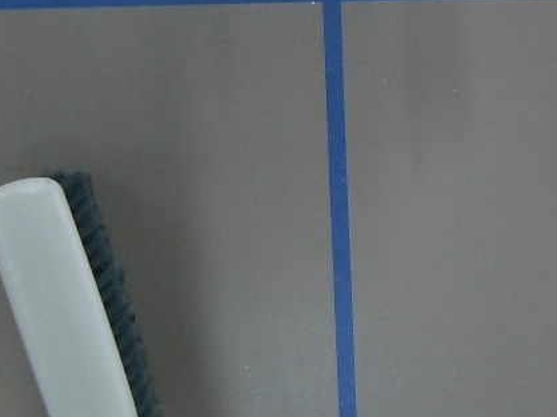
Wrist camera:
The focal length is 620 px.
Q1. Does the gap between the lens and point [133, 171] exceed 180 millimeters? Write 1 for yes and 0 for no.
A1. 1

Q2. Range to point [219, 139]? (in mm)
A2. It's about 338 millimeters away.

Q3. Depth estimate for point [3, 193], please. (in mm)
A3. Close to 288 millimeters.

Q4. distance from camera to point [124, 408]? (in mm)
A4. 299 millimeters, roughly.

Q5. Estimate how far from the lens point [541, 169] is. (in mm)
A5. Roughly 334 millimeters from the viewpoint.

